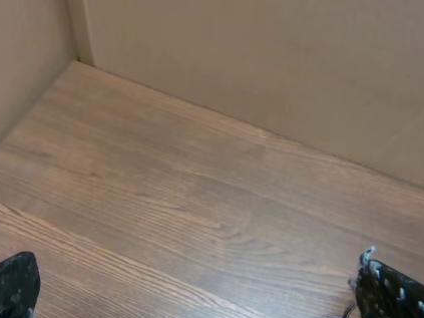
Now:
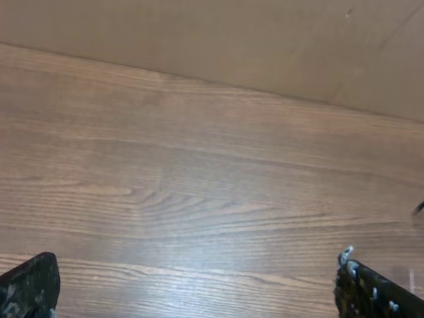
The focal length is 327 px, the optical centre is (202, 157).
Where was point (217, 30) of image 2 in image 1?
[325, 102]
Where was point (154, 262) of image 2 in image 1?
[228, 296]
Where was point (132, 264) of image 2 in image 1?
[208, 291]
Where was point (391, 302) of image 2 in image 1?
on the gripper
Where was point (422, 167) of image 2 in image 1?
out of view
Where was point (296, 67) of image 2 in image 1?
[397, 147]
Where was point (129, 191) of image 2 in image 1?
[219, 225]
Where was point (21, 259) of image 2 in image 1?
[120, 258]
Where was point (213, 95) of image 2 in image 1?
[309, 159]
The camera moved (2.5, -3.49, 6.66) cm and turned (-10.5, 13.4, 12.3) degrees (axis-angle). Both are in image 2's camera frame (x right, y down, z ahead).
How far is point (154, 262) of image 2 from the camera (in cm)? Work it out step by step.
Match in image 1: (228, 296)
Lens distortion: small
Without the rotation = (228, 296) rotated by (10.5, -13.4, -12.3) degrees = (174, 230)
Parallax in y = 230 - 262 = -32 px
Pixels from centre = 230 - 157 = 73 px
Depth = (focal length * move down - pixels from centre * move ahead) / parallax = (327 * (-3.49) - 73 * 6.66) / (-32) = (-1141.23 - 486.18) / (-32) = -1627.41 / (-32) = 50.9 cm
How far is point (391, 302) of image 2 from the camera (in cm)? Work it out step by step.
Match in image 1: it moves with the camera, so can't triangulate
Depth ≈ 7.0 cm
